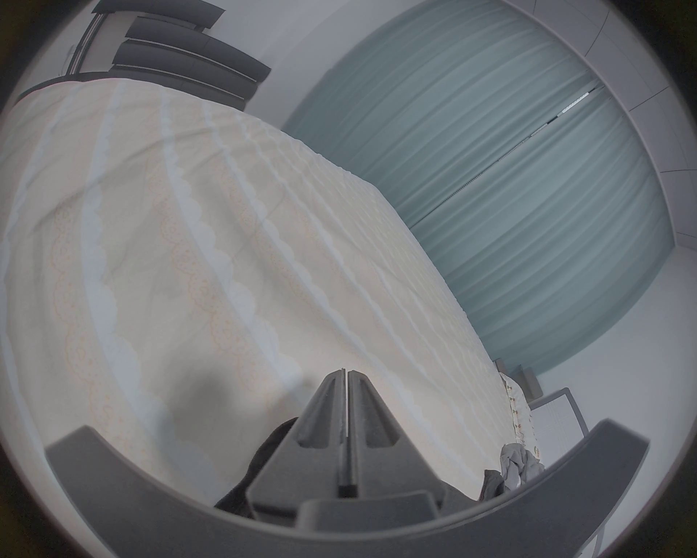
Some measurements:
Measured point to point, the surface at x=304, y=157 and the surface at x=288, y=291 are 413 millimeters apart.
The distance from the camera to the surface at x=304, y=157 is 415 millimeters.
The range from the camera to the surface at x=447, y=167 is 1089 millimeters.
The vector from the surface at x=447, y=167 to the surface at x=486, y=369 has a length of 1244 millimeters.
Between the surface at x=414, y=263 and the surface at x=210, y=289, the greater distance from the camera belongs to the surface at x=414, y=263.
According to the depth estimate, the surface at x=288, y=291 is 155 millimeters from the camera.
